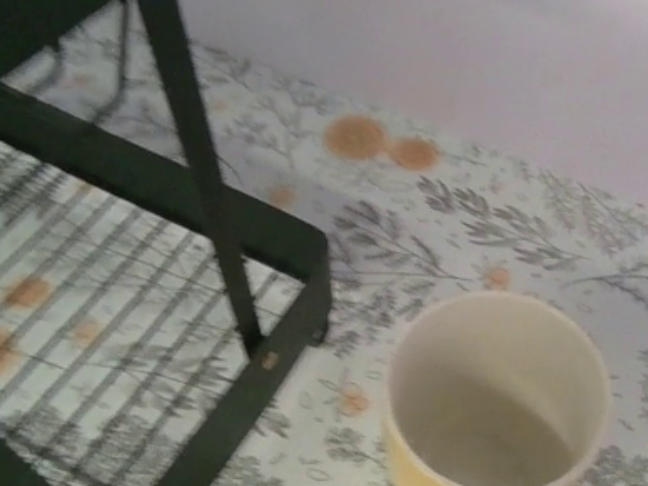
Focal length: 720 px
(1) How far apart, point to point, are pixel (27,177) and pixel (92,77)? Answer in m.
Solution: 0.094
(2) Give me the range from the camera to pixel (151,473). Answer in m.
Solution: 0.337
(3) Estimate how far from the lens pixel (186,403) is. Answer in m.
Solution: 0.358
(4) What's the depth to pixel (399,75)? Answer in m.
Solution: 0.449
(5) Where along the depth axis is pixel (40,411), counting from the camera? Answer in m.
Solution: 0.362
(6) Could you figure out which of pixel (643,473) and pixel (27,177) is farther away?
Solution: pixel (27,177)
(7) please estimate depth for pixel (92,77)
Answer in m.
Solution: 0.516
